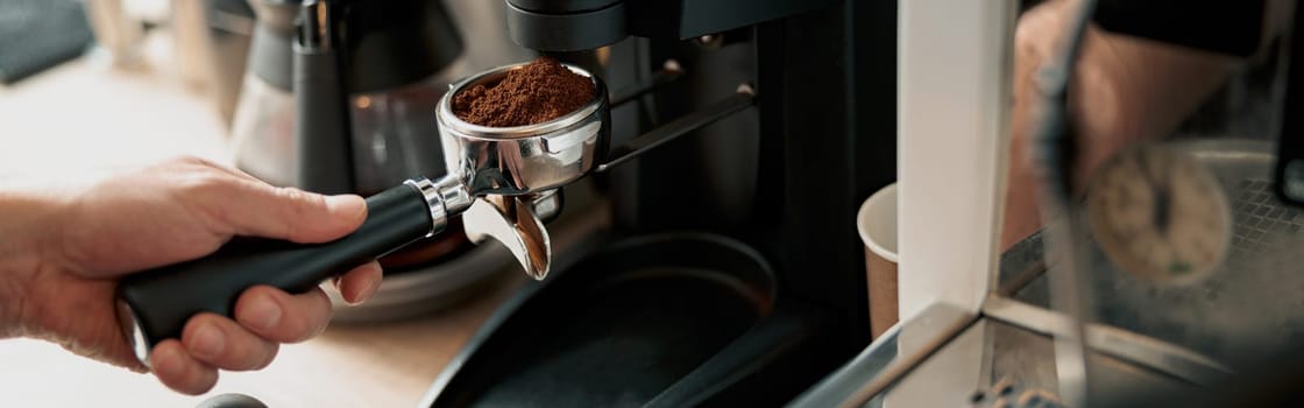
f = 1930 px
**What's the grasp width for the gauge dial? Give it in centimeters.**
5.3cm

**Please estimate the real-world length of the black portafilter handle, taking its longest visible dimension. Give it in centimeters.**
13.6cm

